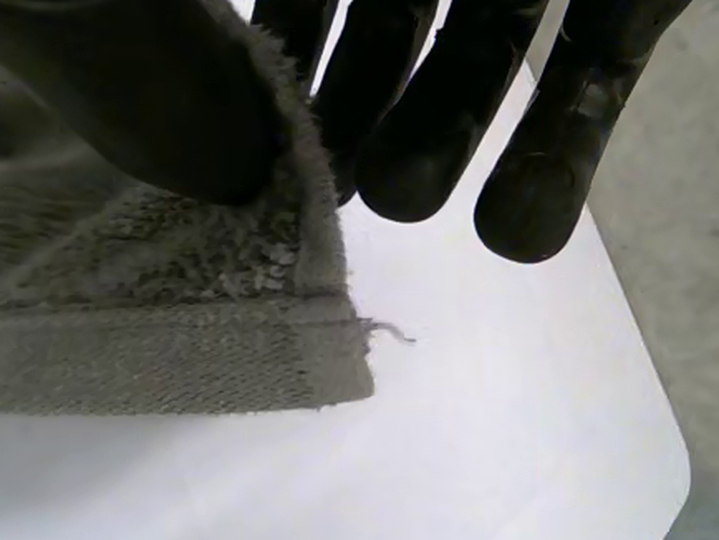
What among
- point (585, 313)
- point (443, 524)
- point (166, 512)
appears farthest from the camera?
point (585, 313)

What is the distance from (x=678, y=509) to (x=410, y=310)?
40.6cm

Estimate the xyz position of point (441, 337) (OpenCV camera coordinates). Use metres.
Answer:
(0.058, 0.048, 0.475)

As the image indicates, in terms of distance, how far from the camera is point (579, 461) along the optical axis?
56.4cm

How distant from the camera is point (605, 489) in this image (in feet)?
1.908

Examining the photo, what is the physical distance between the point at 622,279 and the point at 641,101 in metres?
0.184

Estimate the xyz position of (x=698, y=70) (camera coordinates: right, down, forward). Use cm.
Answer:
(31.1, -18.4, 61.5)

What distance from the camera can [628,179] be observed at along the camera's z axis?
2.229 ft

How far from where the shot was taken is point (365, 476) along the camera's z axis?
1.290 feet

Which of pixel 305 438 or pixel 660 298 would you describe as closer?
pixel 305 438

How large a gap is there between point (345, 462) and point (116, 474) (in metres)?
0.139

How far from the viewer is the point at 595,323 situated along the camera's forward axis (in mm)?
648

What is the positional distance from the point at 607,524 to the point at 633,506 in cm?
5.4

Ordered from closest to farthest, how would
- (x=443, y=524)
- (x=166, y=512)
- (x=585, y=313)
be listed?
(x=166, y=512)
(x=443, y=524)
(x=585, y=313)

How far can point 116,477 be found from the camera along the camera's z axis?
291 mm

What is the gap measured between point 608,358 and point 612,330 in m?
0.035

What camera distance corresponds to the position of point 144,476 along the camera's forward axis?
0.986 feet

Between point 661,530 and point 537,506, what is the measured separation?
0.673 ft

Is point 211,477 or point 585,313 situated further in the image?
point 585,313

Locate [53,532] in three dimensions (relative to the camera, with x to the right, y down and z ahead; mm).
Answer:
(-130, 112, 269)

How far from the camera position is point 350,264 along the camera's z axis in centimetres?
42.7

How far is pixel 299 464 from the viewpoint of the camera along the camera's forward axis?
36.1 centimetres
